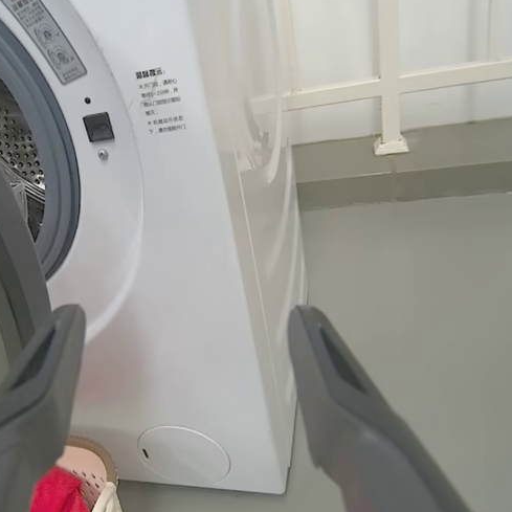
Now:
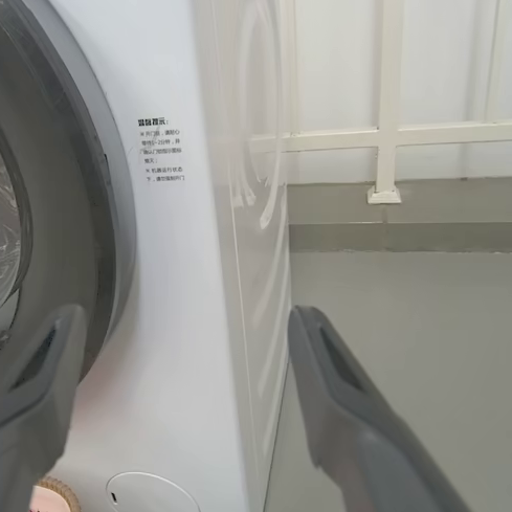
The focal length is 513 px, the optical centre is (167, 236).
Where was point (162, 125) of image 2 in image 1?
[160, 75]
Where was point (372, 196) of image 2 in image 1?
[379, 147]
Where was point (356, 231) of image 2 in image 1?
[365, 184]
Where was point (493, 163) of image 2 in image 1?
[500, 103]
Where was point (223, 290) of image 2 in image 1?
[233, 238]
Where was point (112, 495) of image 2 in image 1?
[143, 451]
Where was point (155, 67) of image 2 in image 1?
[146, 19]
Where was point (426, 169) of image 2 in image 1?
[432, 115]
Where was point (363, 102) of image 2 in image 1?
[363, 52]
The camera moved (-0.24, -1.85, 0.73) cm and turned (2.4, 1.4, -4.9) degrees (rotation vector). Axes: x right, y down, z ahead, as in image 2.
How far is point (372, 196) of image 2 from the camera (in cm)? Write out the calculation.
Same point in image 1: (379, 147)
Lens distortion: small
With the camera's turn undone = (379, 147) rotated by (-2.4, -1.4, 4.9) degrees = (369, 187)
Shift in y = 187 - 196 = -9 px, too small to triangulate
Depth by eye ≈ 106.0 cm
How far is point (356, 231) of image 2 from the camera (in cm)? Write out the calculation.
Same point in image 1: (365, 184)
Lens distortion: small
With the camera's turn undone = (365, 184) rotated by (-2.4, -1.4, 4.9) degrees = (353, 222)
Shift in y = 222 - 231 = -9 px, too small to triangulate
Depth by eye ≈ 103.9 cm
